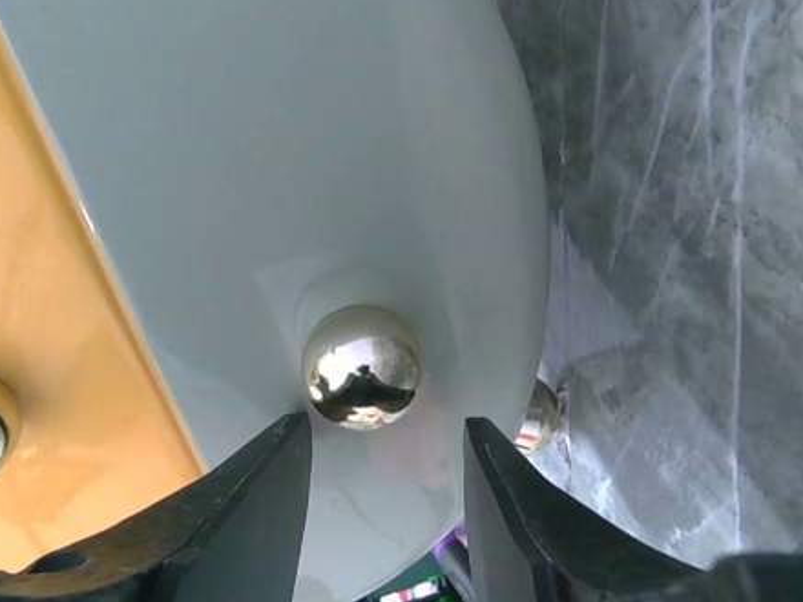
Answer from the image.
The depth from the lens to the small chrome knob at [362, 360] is 13.4 cm.
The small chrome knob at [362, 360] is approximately 2.2 cm in width.
